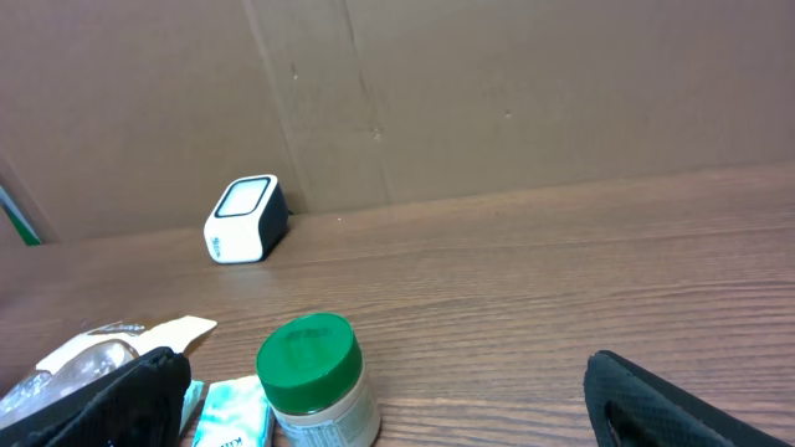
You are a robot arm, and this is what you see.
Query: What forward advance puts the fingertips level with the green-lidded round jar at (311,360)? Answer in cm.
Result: 11.9 centimeters
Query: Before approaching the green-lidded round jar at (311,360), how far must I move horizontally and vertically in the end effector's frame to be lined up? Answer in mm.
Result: left by 52 millimeters; down by 111 millimeters
